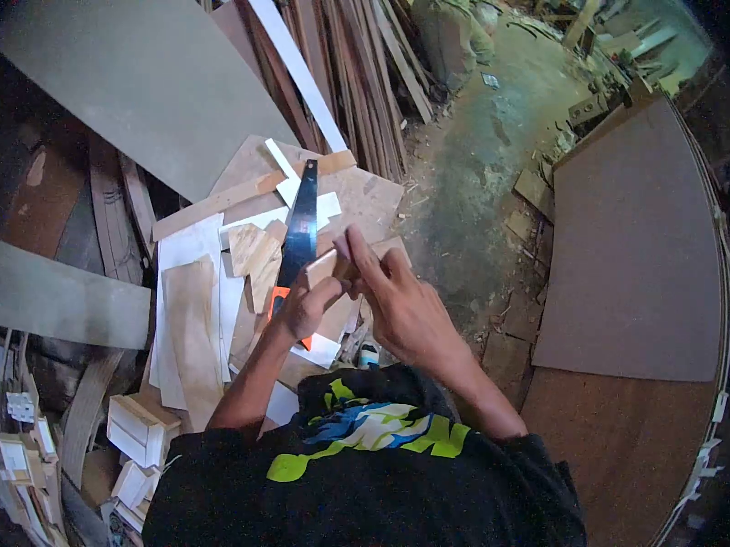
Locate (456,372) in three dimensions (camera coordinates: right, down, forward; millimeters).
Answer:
(99, 104, 274)

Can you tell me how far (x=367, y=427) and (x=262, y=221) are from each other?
0.588 m

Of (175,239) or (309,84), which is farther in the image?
(309,84)

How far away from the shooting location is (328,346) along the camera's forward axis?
67.1 cm

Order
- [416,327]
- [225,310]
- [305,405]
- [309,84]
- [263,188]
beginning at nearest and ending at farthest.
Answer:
[416,327] < [305,405] < [225,310] < [263,188] < [309,84]

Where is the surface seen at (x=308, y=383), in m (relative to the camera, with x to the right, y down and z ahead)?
(-0.126, 0.252, 0.596)

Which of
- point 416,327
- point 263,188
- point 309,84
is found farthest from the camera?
point 309,84

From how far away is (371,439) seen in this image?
28.6 cm

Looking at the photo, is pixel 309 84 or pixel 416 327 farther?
pixel 309 84

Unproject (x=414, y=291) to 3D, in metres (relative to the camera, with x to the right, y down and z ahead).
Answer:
(0.049, 0.017, 0.275)

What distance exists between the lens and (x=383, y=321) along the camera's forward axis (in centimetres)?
27.3

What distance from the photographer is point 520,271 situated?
1.449m

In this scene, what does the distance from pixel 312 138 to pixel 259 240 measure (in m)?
0.728

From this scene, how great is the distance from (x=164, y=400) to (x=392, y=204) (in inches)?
33.53

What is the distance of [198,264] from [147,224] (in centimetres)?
27.1

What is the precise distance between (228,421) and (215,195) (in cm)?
65.1

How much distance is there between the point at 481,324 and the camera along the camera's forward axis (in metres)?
1.438

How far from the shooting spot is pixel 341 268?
1.053ft

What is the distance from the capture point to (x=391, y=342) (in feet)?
0.904

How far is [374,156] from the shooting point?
1.342 m

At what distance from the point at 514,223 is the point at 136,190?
182.7 centimetres

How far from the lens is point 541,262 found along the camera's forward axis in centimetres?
144.6
